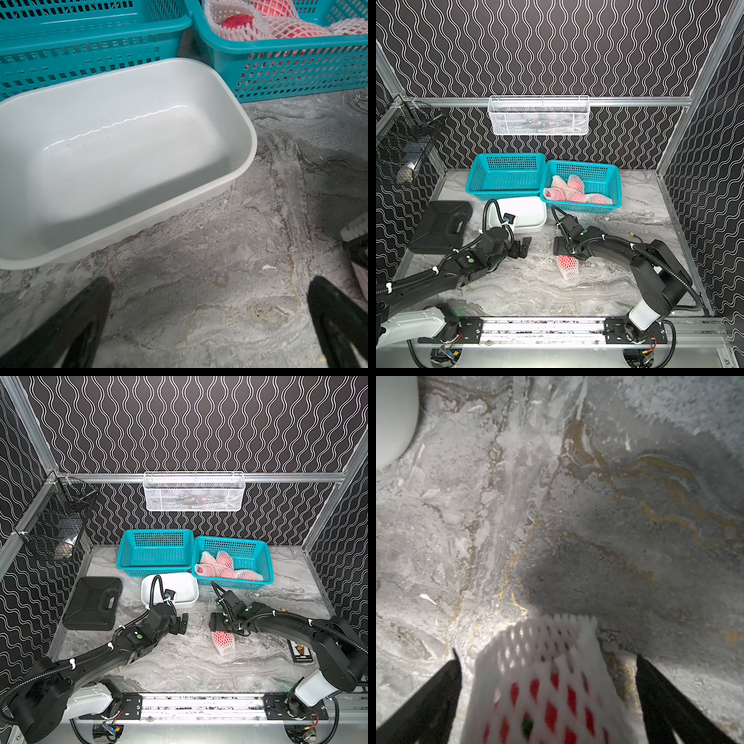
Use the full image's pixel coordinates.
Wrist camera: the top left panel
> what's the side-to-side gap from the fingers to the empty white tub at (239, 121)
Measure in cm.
3.1cm to the right, approximately.
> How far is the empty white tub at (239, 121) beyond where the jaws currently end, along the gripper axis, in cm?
16.1cm from the fingertips.
